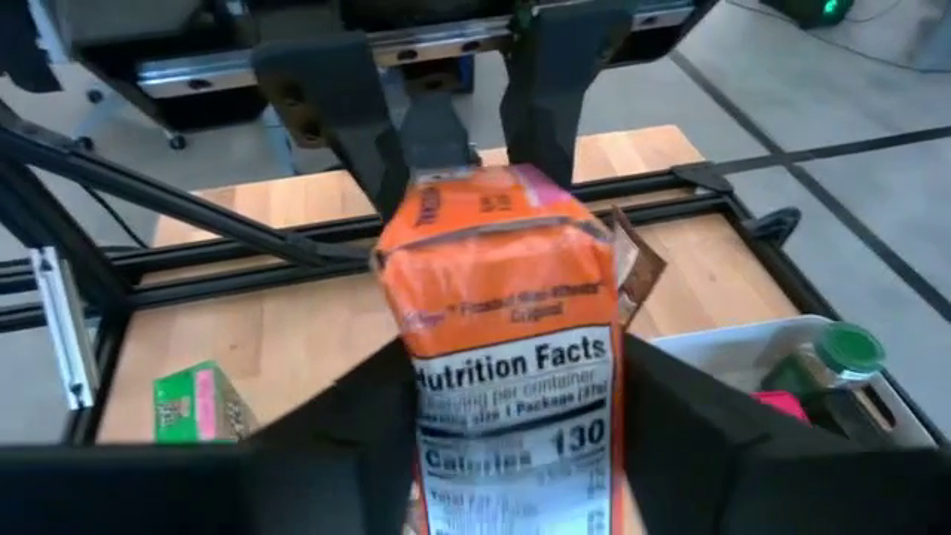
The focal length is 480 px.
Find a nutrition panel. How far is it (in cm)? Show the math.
Position in the image: (511, 401)
Endpoints: (417, 437), (609, 429)
Span in pixels = √((609 - 417)² + (437 - 429)²) = 192 px
Physical span ≈ 3.5 cm
Distance from the camera = focal length · physical span / span in pixels = 480 · 3.5 / 192 = 8.8 cm
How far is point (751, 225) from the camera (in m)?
0.577
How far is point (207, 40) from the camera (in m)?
0.132
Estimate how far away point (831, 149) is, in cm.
207.7
